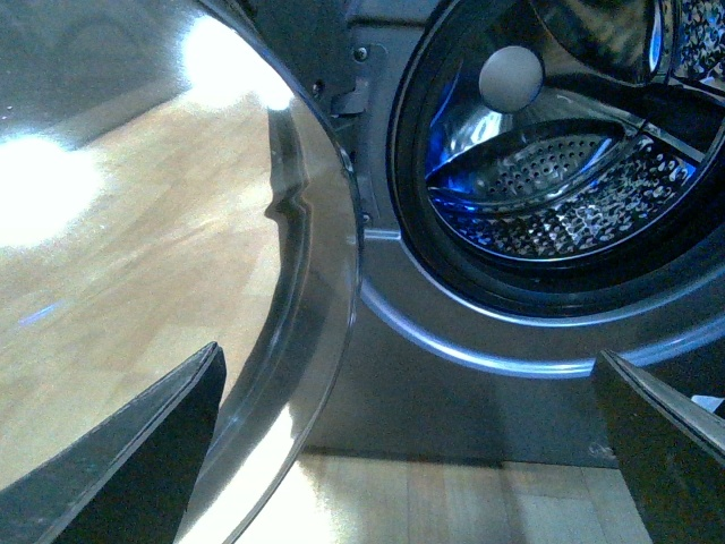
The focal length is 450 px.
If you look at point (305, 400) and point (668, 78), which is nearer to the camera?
point (305, 400)

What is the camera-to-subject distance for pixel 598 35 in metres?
0.72

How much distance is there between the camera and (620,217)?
28.41 inches

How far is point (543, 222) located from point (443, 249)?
0.33m

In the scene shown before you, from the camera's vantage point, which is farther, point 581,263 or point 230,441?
point 581,263

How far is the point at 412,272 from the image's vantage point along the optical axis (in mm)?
471

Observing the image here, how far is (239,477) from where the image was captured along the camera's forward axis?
0.27 meters

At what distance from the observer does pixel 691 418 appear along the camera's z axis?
0.07 metres

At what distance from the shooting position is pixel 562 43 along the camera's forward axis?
0.73 meters

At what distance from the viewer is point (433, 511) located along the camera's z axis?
0.60 meters

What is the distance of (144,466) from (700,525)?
88mm

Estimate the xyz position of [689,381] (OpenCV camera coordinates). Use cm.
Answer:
(38.9, 12.2, 53.2)

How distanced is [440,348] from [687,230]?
0.29m

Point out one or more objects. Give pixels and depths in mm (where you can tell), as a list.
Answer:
- door glass (169, 248)
- machine (475, 341): 520 mm

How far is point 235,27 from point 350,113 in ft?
0.71

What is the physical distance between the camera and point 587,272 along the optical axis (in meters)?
0.51

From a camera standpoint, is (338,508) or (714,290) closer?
(714,290)

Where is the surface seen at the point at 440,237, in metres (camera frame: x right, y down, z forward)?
(0.079, -0.042, 0.458)
